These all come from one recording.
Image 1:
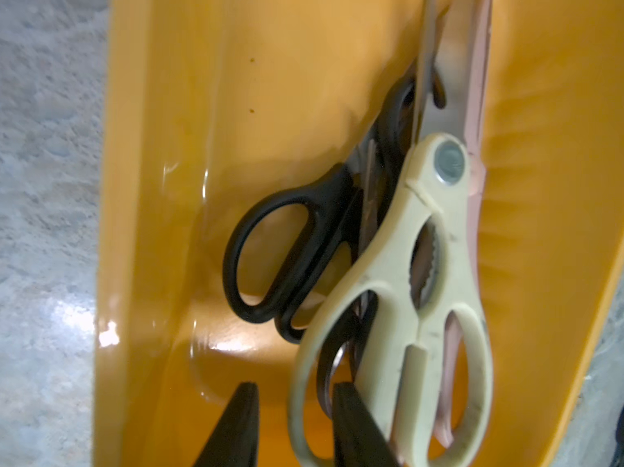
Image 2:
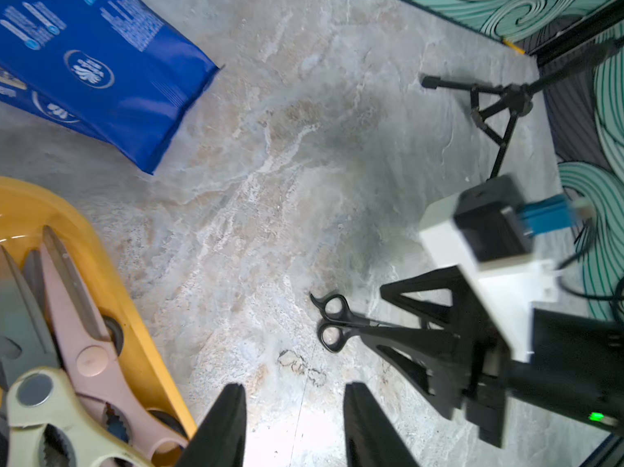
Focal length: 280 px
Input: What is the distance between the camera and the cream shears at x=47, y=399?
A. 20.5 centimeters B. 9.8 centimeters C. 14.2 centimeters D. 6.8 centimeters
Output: C
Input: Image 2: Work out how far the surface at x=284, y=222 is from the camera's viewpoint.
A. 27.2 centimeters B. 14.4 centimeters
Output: A
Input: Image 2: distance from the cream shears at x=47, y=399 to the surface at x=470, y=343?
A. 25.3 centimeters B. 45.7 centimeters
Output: A
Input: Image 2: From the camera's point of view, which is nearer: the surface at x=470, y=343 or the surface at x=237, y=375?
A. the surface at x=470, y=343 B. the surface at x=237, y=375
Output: A
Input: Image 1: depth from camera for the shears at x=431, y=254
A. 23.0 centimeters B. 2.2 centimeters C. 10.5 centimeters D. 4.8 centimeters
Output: C
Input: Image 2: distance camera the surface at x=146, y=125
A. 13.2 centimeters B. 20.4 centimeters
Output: B
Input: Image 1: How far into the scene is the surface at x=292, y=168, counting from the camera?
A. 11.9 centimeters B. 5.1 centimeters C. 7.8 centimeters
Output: A
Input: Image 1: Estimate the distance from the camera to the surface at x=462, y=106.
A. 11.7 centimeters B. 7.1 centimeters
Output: A
